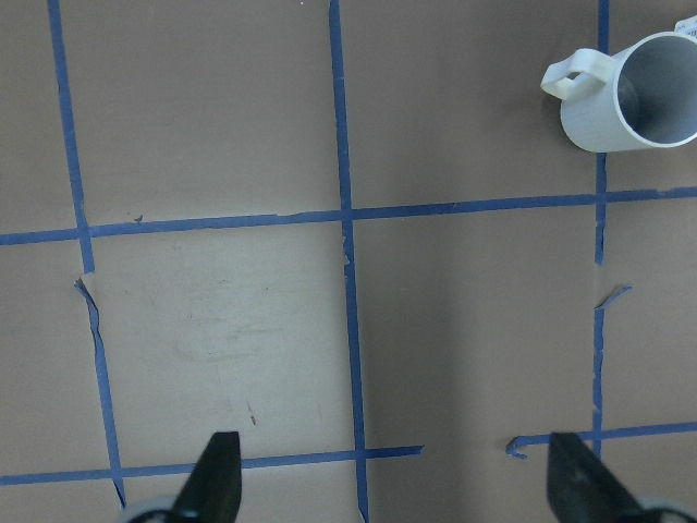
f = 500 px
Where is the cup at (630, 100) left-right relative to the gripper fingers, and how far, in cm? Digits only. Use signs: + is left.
-23.8
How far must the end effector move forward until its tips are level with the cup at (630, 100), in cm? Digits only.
32.0
